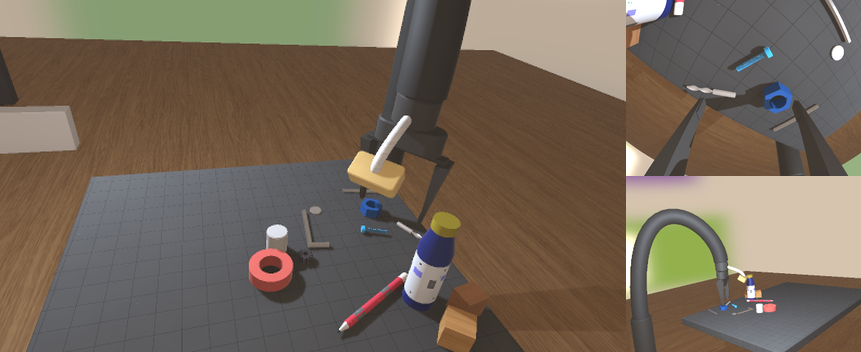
- Measure the straight-line distance from the bolt located at (x=755, y=59) to the hex key located at (x=838, y=20). I need it in mm. Reply in plain English.
- The Euclidean distance from the bolt located at (x=755, y=59) to the hex key located at (x=838, y=20) measures 105 millimetres.
- Please tell me the depth of pixel (x=827, y=138) as seen from the camera. I need it in mm. Reply in plain English.
- The camera is separated from pixel (x=827, y=138) by 1519 millimetres.
- Find the distance between the coin located at (x=837, y=52) and the camera. I need it in mm. Reply in plain English.
- The camera sees the coin located at (x=837, y=52) at a depth of 115 millimetres.
